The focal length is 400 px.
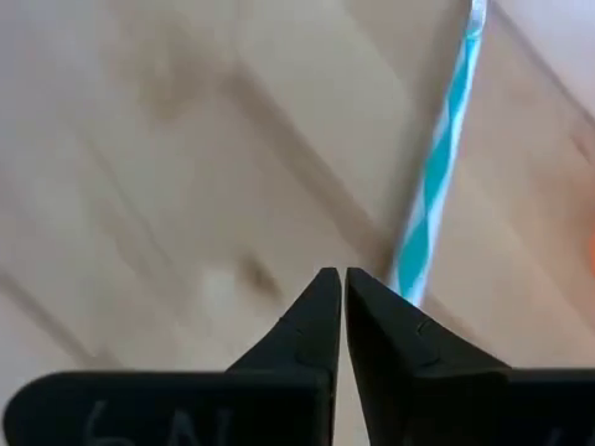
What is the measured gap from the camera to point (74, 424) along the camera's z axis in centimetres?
3.6

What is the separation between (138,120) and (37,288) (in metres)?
0.073

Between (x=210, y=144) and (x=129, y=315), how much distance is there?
7.2cm

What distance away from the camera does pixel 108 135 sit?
0.150 metres

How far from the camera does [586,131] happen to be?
0.166 metres

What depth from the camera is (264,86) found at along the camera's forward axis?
0.153m

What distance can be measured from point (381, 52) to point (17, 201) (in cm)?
14.7

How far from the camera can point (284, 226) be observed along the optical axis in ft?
0.519

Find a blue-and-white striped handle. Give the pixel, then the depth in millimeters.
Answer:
(444, 161), 161 millimeters

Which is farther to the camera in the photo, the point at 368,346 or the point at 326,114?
the point at 326,114

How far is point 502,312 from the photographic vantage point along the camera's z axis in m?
0.169

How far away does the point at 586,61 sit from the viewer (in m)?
0.163

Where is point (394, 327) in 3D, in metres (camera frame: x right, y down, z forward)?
(0.018, 0.019, 0.072)

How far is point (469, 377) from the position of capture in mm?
47

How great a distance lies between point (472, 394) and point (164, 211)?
0.432 feet

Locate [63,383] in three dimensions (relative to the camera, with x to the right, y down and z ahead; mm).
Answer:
(-20, 14, 35)

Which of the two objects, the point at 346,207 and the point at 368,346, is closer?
the point at 368,346
